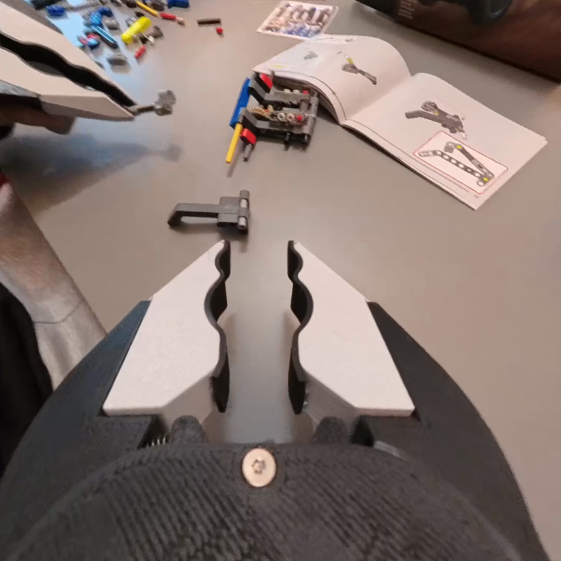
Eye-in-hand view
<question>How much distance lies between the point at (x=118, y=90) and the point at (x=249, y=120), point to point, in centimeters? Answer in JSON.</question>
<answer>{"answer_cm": 10.9}</answer>
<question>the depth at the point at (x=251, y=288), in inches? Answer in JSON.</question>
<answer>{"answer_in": 7.8}</answer>
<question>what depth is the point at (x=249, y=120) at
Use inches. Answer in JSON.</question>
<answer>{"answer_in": 9.6}</answer>
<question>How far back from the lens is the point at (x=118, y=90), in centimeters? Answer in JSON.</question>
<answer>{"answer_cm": 21.5}</answer>
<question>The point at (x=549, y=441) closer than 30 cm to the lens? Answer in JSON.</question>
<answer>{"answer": true}</answer>
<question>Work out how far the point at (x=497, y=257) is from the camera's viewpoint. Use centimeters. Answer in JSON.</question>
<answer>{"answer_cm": 20.7}</answer>
